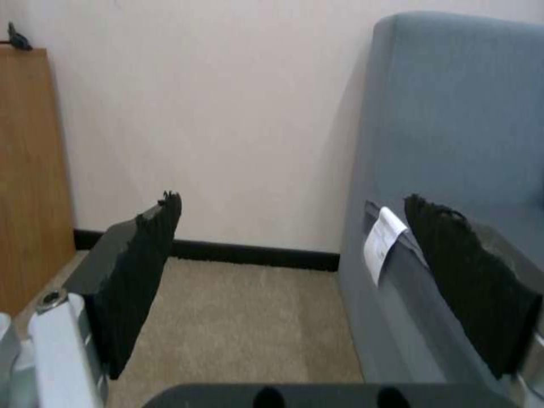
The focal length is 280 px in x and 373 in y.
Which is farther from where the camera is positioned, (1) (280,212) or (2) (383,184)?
(1) (280,212)

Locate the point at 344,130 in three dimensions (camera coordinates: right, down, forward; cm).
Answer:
(20.9, -15.7, 79.7)

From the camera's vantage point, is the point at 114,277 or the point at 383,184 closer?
the point at 114,277

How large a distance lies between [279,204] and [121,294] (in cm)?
77.8

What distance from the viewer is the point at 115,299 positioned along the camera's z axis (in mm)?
75

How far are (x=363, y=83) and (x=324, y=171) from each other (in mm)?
212

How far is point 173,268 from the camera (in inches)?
33.18

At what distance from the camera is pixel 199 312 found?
0.719 metres

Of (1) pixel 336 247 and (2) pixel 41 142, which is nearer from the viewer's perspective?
(2) pixel 41 142

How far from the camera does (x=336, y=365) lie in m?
0.642

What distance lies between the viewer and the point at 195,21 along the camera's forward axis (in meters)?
0.716

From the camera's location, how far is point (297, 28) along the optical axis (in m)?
0.724

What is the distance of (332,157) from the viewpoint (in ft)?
2.681

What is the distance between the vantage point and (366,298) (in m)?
0.602

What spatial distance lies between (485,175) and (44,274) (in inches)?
43.64

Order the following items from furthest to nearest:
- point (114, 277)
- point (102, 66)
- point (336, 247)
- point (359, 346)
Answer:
point (336, 247) → point (102, 66) → point (359, 346) → point (114, 277)

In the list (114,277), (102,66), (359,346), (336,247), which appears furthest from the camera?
(336,247)

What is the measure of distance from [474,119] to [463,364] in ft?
1.601

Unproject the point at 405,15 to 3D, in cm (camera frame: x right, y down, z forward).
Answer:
(28.8, -30.3, 59.4)

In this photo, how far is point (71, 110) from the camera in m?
0.761

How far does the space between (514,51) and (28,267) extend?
117.4 cm

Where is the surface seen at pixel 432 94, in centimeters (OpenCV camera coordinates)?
(35.8, -18.0, 61.3)

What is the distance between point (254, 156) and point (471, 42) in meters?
0.552
